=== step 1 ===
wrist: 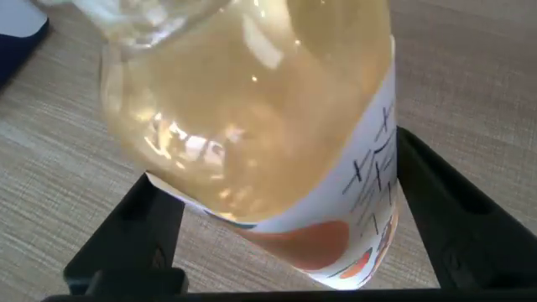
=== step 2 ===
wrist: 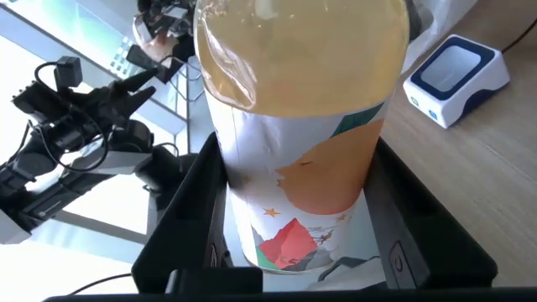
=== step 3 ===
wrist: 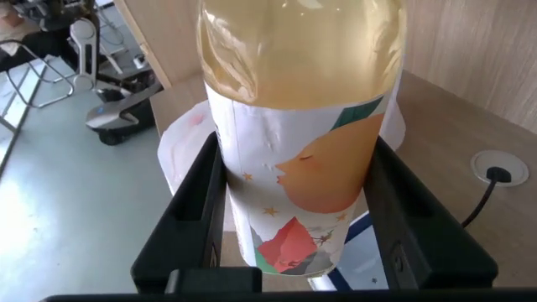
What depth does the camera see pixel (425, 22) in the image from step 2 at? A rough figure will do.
Around 484 mm.
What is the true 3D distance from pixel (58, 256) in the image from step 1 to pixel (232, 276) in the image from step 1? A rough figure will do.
It's about 102 mm.
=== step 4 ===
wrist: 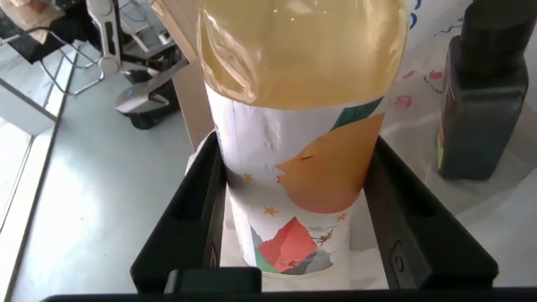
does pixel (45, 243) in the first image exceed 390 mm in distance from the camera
No
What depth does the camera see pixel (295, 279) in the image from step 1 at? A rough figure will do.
It's 154 mm away.
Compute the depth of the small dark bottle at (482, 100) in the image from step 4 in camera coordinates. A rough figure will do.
The camera is 152 mm from the small dark bottle at (482, 100) in the image from step 4.
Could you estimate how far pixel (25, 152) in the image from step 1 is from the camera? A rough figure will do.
Close to 180 mm.
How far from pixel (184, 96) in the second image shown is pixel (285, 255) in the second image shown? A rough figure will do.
My estimate is 3601 mm.
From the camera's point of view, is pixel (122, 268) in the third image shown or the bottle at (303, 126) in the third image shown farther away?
The farther one is pixel (122, 268) in the third image shown.
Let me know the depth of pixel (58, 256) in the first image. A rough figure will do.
Maybe 157 mm.
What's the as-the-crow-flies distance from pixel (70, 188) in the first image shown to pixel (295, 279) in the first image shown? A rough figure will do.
Approximately 148 mm.
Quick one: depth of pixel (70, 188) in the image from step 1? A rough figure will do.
170 mm, roughly.
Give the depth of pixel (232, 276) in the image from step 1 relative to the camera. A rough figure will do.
Depth: 155 mm.
